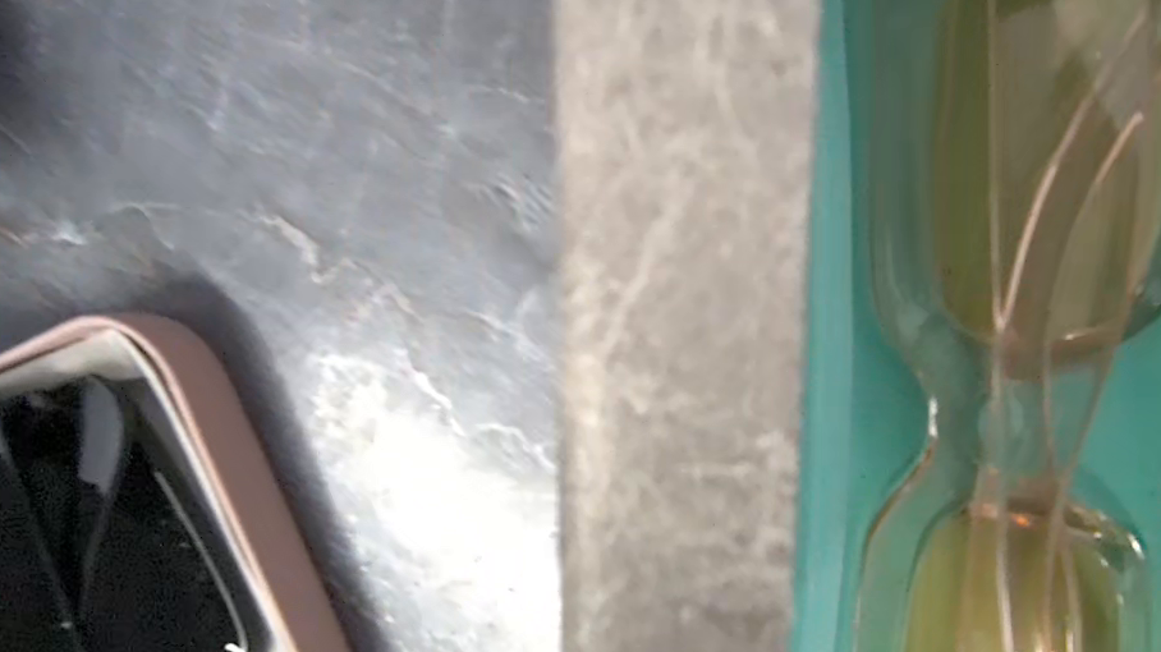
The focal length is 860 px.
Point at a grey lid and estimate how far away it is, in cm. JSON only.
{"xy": [689, 292], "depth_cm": 5.5}
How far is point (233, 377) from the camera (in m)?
0.153
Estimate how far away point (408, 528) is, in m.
0.155
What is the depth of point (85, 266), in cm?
15.2
